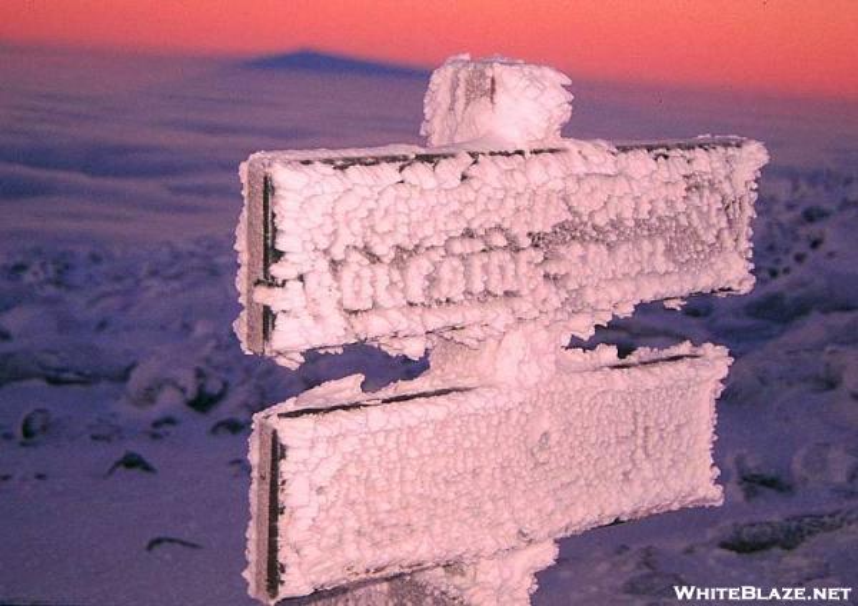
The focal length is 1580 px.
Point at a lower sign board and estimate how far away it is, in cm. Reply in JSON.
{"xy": [475, 468], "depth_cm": 151.3}
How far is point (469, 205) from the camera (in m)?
1.423
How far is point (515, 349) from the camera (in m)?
1.544
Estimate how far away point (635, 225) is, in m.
1.581
